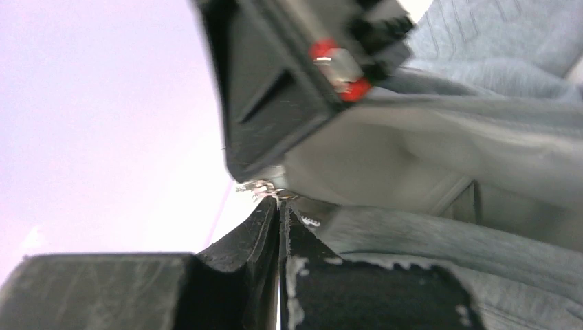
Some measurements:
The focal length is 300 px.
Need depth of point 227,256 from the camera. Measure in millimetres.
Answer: 76 millimetres from the camera.
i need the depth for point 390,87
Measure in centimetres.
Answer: 16 centimetres.
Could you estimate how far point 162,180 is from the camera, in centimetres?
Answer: I'd say 69 centimetres.
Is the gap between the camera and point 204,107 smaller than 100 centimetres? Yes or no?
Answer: yes
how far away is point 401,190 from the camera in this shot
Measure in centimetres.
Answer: About 27 centimetres from the camera.
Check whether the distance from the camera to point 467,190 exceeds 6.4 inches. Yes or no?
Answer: yes
